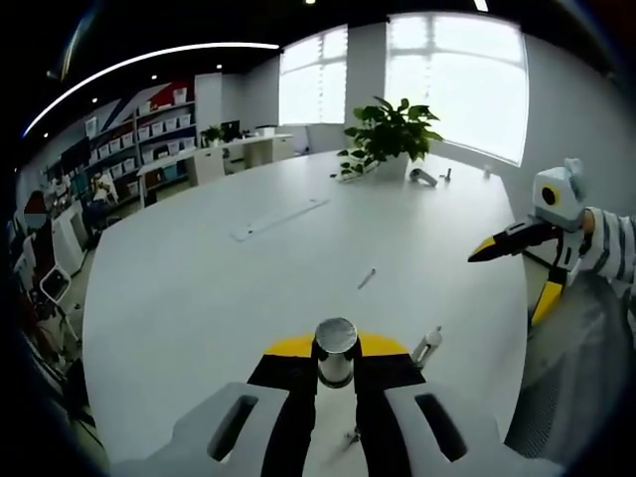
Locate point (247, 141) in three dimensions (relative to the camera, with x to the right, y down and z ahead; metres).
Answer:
(-1.219, -1.471, 2.618)

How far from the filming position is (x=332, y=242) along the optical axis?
42.6 centimetres

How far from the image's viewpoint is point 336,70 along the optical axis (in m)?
2.413

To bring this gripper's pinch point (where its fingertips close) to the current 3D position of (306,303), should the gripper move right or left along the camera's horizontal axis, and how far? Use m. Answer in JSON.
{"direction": "left", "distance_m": 0.041}

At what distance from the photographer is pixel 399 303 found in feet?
0.967

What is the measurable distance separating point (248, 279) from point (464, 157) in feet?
7.948

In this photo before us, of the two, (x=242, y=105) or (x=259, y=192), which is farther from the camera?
(x=242, y=105)

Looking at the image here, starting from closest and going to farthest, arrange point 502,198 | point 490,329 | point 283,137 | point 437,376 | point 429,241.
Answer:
point 437,376 → point 490,329 → point 429,241 → point 502,198 → point 283,137

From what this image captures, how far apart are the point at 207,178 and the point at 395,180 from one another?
2442mm

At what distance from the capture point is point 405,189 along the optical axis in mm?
738

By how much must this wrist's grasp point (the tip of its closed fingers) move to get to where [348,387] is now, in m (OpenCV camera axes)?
(0.014, 0.098, 0.075)

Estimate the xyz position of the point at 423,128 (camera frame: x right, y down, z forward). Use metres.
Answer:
(0.369, -0.463, 0.702)

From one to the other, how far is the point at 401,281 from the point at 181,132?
202.31 inches

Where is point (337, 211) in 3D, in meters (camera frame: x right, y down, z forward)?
(0.013, -0.085, 0.553)

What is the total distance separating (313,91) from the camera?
2863 mm

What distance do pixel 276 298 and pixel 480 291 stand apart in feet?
1.146

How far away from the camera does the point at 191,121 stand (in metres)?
3.319

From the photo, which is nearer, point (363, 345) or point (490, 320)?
point (363, 345)

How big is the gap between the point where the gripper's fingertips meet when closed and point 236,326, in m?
0.198

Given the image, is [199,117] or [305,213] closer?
[305,213]

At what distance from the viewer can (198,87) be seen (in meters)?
3.023

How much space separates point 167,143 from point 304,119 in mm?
3032

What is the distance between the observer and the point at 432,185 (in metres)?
0.804

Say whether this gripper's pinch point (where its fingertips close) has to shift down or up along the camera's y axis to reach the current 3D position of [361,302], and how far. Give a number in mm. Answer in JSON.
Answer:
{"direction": "down", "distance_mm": 28}

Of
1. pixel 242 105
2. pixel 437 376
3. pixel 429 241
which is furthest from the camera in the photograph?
pixel 242 105

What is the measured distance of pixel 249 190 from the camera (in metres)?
0.691

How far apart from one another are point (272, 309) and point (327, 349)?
215 millimetres
